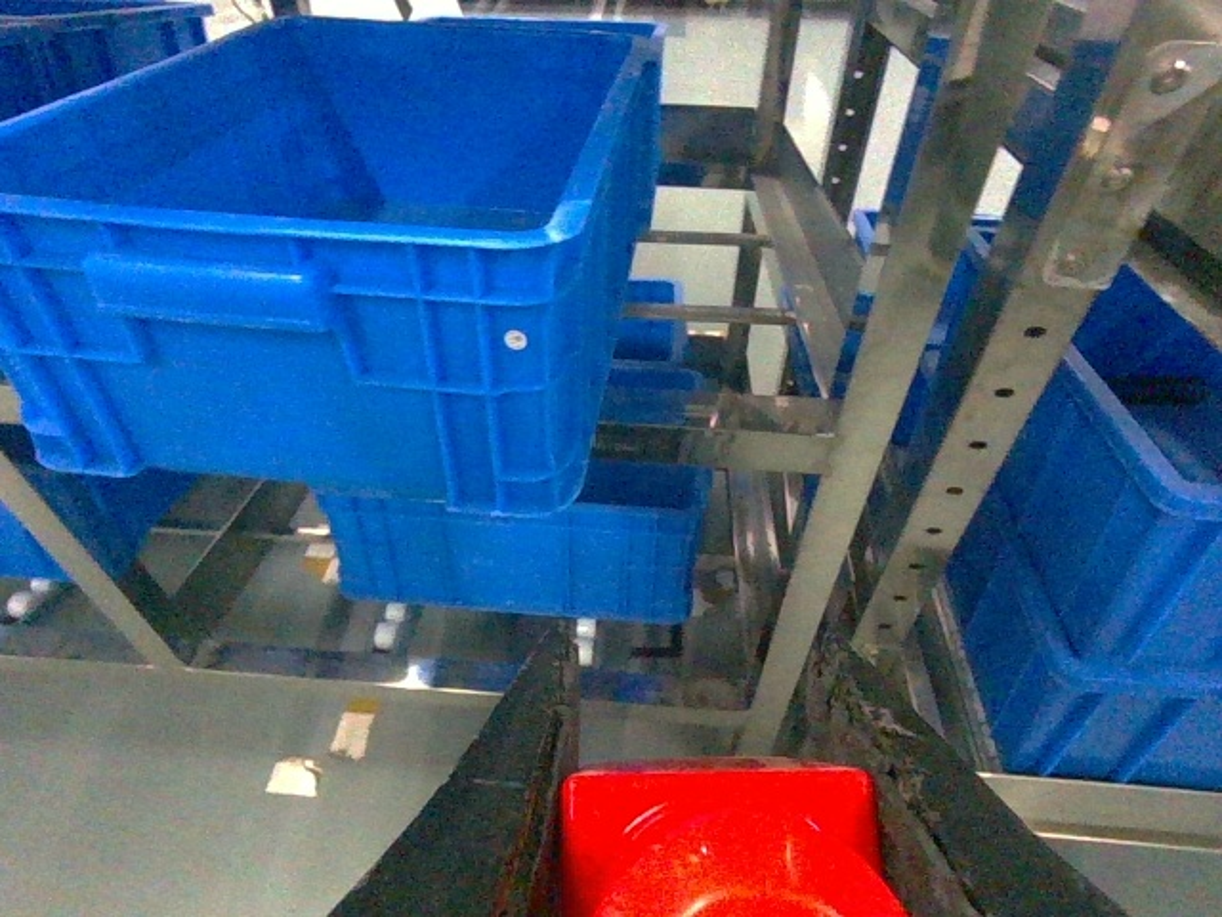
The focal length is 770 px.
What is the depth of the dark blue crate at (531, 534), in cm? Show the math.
Real size ≈ 39.9 cm
Opposite edges: (331, 521), (697, 546)
Size in the image = √((697 − 331)² + (546 − 521)²) = 367 px
Depth = focal length × real size / size in the image = 770 × 39.9 / 367 = 83.7 cm
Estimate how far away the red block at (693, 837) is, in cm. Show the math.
Real size ≈ 3.1 cm
Opposite edges: (562, 837), (877, 837)
Size in the image = 877 − 562 = 315 px
Depth = focal length × real size / size in the image = 770 × 3.1 / 315 = 7.6 cm
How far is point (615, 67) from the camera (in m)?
0.652
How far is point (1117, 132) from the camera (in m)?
0.393
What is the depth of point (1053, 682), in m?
0.613
